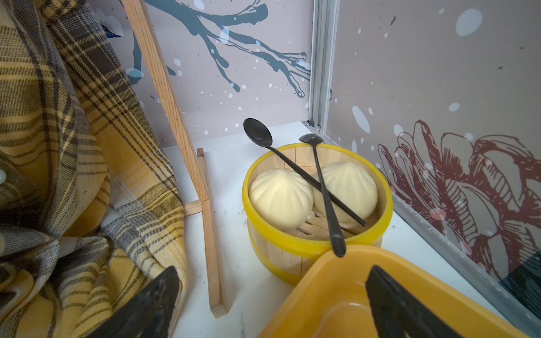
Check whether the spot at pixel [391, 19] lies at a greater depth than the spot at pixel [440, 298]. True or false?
true
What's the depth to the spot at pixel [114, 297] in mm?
176 millimetres
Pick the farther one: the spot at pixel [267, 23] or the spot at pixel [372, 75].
the spot at pixel [267, 23]
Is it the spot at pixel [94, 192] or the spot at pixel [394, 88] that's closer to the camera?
the spot at pixel [94, 192]
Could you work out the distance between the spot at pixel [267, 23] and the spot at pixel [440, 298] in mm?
508 millimetres
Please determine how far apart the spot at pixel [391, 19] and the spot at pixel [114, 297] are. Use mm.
481 millimetres
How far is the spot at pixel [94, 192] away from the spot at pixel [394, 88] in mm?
433 millimetres
